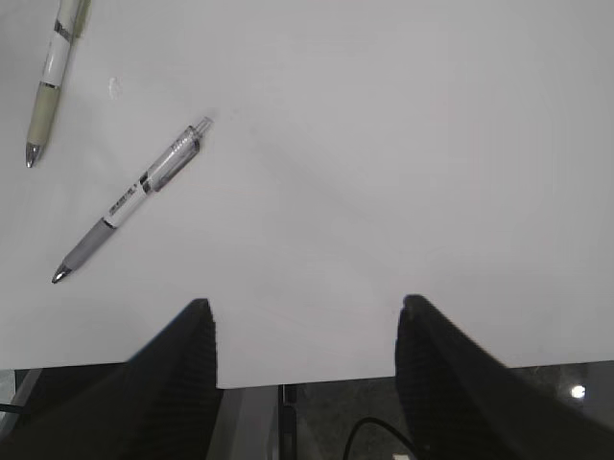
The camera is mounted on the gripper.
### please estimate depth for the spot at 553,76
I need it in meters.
0.329 m

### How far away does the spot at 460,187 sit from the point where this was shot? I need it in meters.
0.333 m

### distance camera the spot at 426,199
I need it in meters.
0.332 m

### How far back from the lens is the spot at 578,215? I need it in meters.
0.339 m

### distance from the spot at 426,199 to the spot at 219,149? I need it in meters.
0.148 m

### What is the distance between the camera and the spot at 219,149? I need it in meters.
0.322 m

